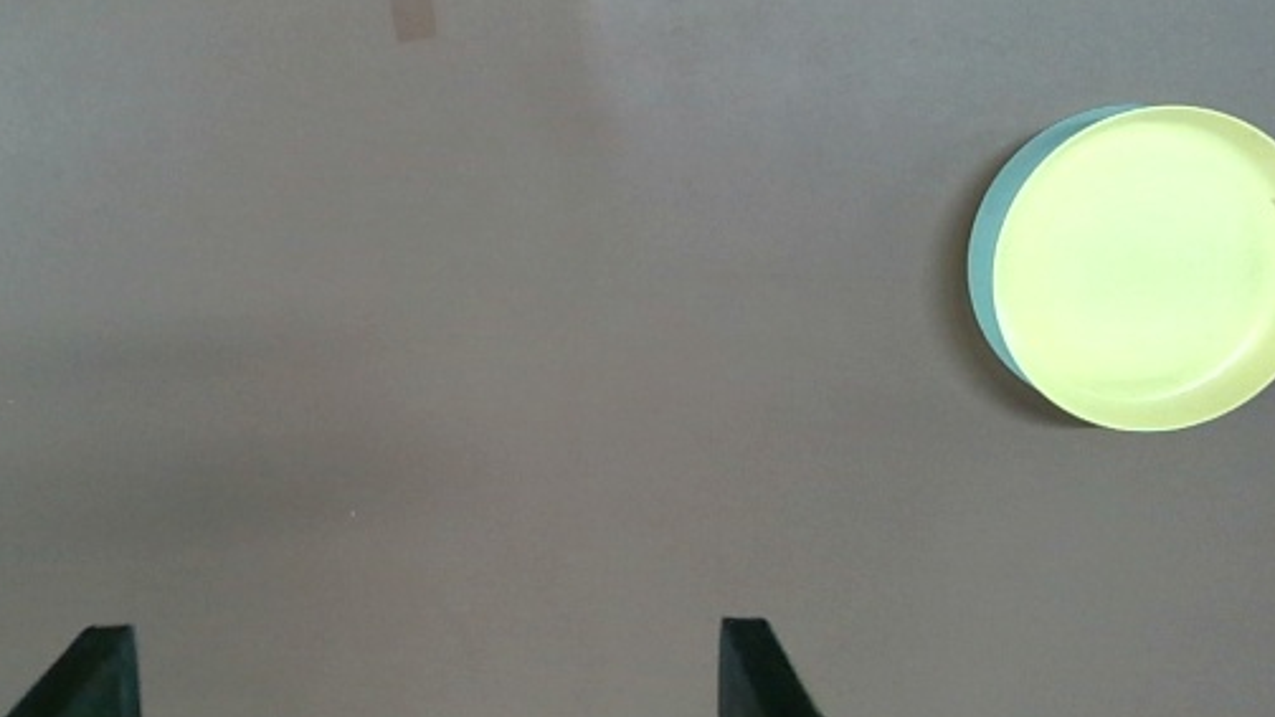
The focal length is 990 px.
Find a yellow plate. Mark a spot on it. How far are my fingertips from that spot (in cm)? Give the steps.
Where the fingertips would meet: pixel (432, 640), depth ~ 16.4 cm
Yellow plate: pixel (1149, 244), depth ~ 56.9 cm
Forward = object depth - fingertip depth = 56.9 - 16.4 = 40.5 cm
Right of the fingertips ~ 39.3 cm
Down from the fingertips ~ -7.7 cm
Straight-line distance = sqrt(forward**2 + right**2 + down**2) = sqrt(40.5**2 + 39.3**2 + (-7.7)**2) = 57.0 cm
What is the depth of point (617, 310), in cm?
58.9
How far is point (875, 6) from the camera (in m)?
0.56
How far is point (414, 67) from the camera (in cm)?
57.4
